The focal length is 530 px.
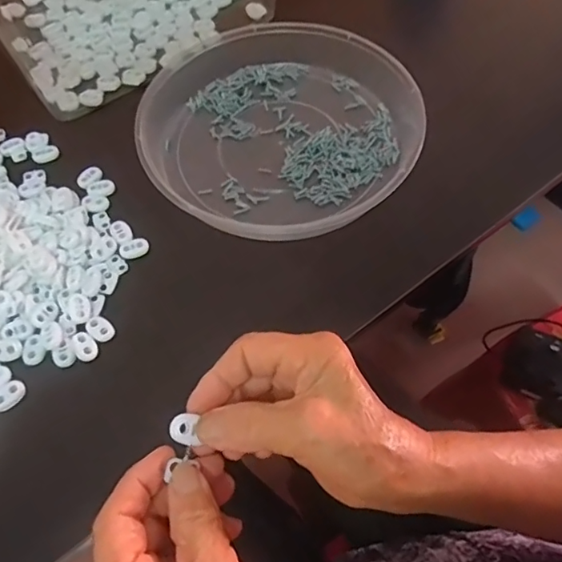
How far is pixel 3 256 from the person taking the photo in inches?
15.28

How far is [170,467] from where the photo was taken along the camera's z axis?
0.26 m

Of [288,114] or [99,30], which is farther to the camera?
[99,30]

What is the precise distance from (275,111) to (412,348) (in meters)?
0.84

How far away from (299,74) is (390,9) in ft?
1.06

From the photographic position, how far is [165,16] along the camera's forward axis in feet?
1.85

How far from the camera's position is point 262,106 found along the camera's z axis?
1.620 ft

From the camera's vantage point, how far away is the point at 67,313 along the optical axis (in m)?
0.38

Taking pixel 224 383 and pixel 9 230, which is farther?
pixel 9 230

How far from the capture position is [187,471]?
0.26 meters

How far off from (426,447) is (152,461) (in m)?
0.13

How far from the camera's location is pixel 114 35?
0.55 m

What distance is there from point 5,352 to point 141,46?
34.2 cm

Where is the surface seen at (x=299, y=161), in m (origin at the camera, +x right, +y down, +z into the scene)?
(0.016, -0.104, 0.457)

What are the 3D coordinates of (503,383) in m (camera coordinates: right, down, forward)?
(0.286, 0.131, 0.675)

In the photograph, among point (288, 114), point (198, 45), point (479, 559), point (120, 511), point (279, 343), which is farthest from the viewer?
point (198, 45)

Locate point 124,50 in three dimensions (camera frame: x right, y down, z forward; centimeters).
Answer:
(-15.9, -23.5, 53.7)

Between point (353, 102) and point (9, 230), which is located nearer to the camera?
point (9, 230)

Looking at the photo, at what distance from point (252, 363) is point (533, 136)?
748 mm

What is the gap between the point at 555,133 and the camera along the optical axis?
80.5 centimetres

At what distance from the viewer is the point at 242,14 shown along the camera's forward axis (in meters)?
0.57

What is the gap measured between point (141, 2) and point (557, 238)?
1160 mm

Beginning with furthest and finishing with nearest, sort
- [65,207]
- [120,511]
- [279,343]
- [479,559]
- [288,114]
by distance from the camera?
[288,114]
[65,207]
[479,559]
[279,343]
[120,511]
